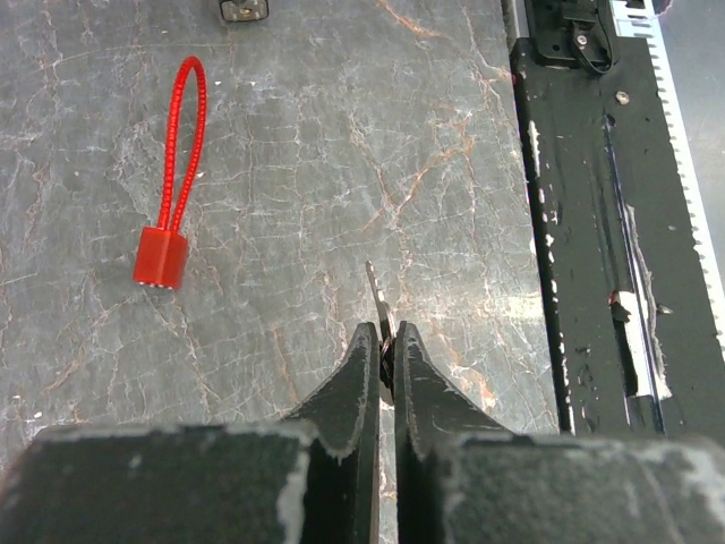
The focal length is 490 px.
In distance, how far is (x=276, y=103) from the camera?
347 mm

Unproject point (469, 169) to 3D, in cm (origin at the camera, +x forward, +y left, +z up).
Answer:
(34.2, -7.6, 7.2)

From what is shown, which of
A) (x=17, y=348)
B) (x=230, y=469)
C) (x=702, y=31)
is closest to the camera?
(x=230, y=469)

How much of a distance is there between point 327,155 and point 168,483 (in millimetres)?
319

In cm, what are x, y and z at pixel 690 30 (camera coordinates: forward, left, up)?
(39.6, -27.9, 20.6)

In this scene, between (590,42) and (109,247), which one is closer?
(109,247)

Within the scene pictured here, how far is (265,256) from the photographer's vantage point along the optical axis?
313 millimetres

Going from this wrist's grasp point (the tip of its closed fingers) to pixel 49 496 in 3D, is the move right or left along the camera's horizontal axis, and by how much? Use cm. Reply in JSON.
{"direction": "left", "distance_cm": 2.8}

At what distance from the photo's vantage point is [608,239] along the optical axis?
33.4 centimetres

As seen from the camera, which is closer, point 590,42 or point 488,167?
point 488,167

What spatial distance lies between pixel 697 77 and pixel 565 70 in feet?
0.374

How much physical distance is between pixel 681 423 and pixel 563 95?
0.247 meters

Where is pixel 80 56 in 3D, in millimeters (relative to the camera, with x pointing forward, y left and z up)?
(347, 192, 148)

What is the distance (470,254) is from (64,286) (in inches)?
9.83

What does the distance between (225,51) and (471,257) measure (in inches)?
8.99

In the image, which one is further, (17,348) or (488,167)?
(488,167)

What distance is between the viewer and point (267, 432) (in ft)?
0.114

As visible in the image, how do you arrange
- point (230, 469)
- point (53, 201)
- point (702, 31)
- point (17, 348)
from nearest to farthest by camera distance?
point (230, 469) → point (17, 348) → point (53, 201) → point (702, 31)

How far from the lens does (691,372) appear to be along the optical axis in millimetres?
306

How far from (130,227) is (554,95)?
0.315 m

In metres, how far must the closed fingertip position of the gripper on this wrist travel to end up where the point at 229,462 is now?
0.117

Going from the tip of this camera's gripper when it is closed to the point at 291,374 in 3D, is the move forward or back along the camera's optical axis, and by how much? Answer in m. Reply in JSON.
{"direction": "forward", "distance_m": 0.144}

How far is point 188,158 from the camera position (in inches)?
13.00

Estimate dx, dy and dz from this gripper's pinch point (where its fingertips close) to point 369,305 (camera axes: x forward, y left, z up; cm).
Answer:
(15.9, 0.3, -0.2)

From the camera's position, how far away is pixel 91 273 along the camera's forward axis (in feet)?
0.992

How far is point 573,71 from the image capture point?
375 millimetres

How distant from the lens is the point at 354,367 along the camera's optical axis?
0.106 metres
